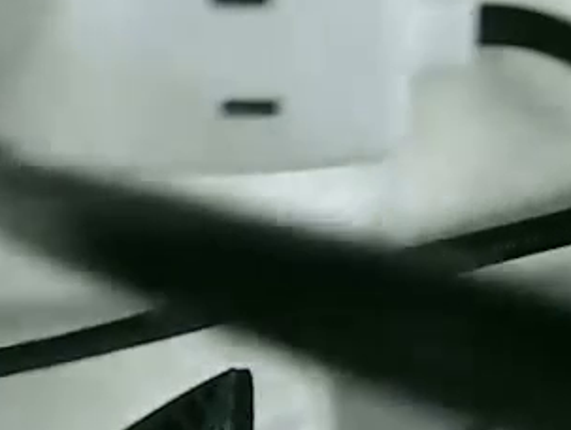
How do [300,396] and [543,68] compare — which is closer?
[543,68]

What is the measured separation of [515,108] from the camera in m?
0.118

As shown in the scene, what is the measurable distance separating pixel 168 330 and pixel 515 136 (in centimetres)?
6.1

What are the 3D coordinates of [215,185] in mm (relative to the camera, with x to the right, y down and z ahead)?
(-10, -4, 124)

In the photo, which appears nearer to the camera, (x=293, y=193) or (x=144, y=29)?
(x=144, y=29)

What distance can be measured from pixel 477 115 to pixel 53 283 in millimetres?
68

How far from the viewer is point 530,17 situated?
108 mm

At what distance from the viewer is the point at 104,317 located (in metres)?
0.135

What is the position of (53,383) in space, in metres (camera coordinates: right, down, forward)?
(-0.039, 0.028, 0.141)

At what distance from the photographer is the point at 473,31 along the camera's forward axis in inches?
4.30

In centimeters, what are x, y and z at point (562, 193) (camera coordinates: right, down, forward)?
(4.0, -0.3, 12.4)

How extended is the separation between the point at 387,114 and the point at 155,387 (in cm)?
6.4

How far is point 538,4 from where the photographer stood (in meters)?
0.112

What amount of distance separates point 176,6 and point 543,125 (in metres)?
0.053

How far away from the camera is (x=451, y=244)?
127 mm

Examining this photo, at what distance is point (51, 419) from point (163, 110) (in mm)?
66

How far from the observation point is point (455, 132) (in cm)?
12.0

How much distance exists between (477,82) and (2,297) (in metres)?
0.078

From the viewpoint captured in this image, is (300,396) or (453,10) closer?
(453,10)

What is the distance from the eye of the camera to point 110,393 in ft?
0.465

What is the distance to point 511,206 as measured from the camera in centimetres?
12.5
